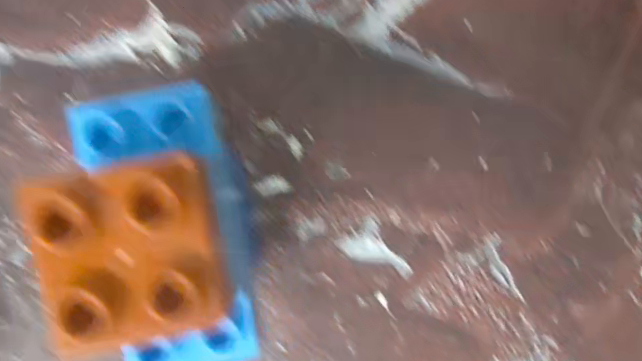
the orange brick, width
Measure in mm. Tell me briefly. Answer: The real width of the orange brick is roughly 33mm.
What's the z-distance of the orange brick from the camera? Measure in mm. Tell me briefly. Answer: The orange brick is at a depth of 124mm.
